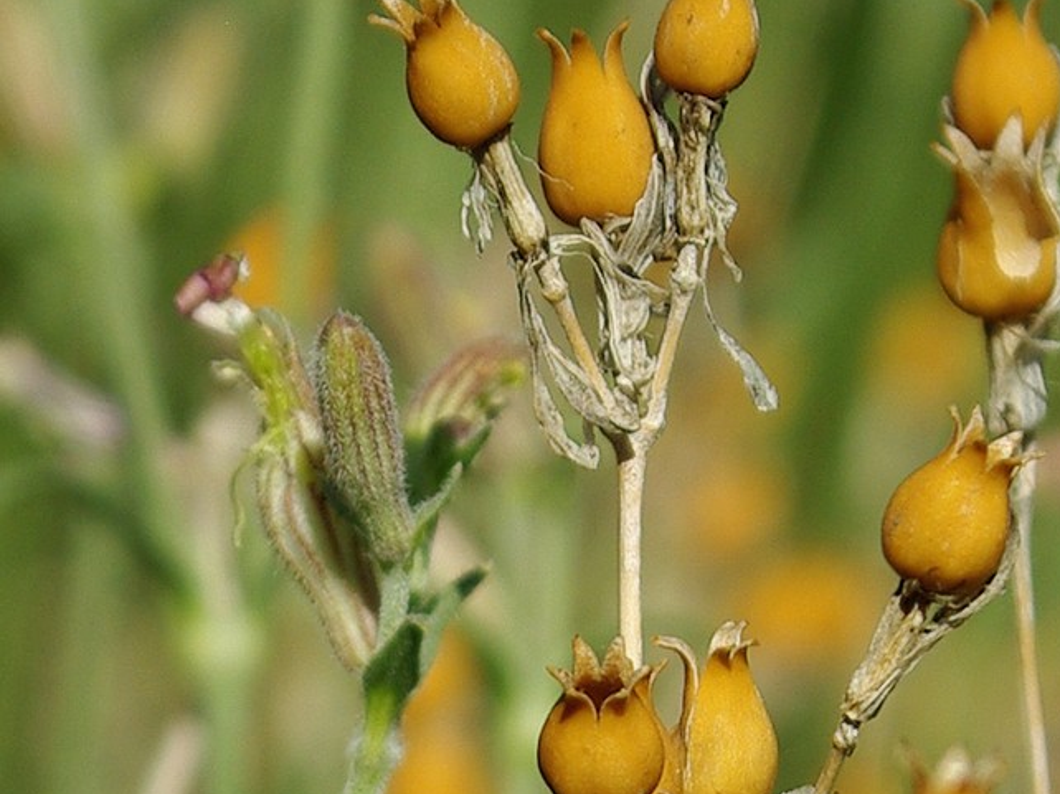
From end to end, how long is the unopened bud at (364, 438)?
0.5 in
